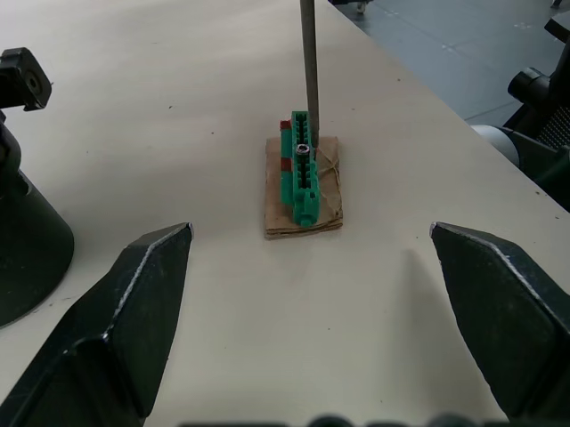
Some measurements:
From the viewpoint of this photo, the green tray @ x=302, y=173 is 5 in away.
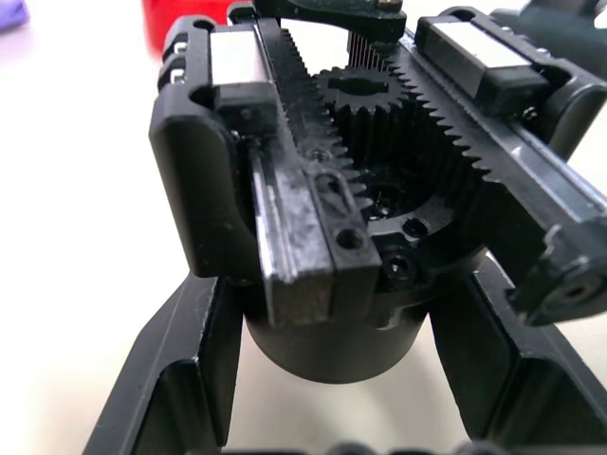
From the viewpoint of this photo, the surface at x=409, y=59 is 3 in away.
